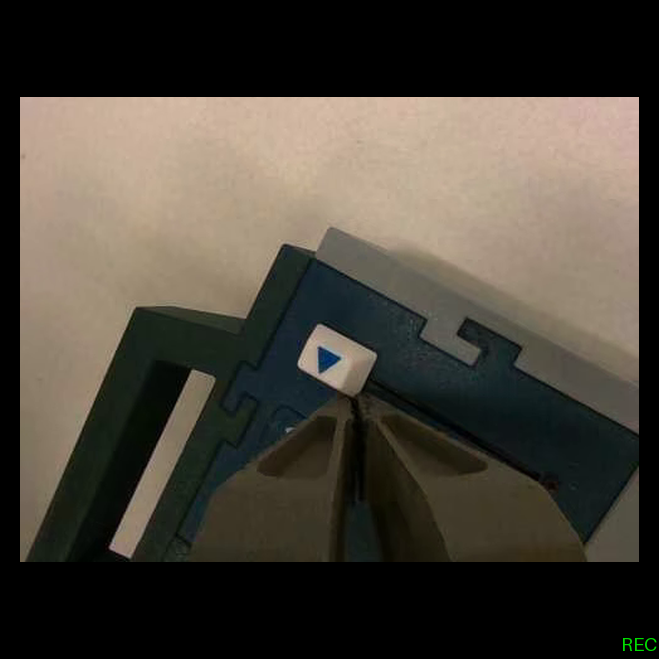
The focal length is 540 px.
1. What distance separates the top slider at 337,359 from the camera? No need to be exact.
~14 centimetres.
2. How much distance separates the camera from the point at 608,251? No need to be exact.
~21 centimetres.
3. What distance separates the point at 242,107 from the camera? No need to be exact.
~25 centimetres.
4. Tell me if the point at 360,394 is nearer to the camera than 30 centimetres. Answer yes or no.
Yes.
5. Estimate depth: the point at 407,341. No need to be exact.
~15 centimetres.
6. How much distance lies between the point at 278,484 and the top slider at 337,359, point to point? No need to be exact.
~6 centimetres.
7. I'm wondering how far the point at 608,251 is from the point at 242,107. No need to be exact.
~17 centimetres.
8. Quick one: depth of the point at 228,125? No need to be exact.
~25 centimetres.
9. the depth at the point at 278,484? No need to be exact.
~9 centimetres.
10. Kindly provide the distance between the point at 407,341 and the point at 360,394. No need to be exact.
~2 centimetres.
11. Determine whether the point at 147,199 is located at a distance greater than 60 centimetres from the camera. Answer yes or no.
No.
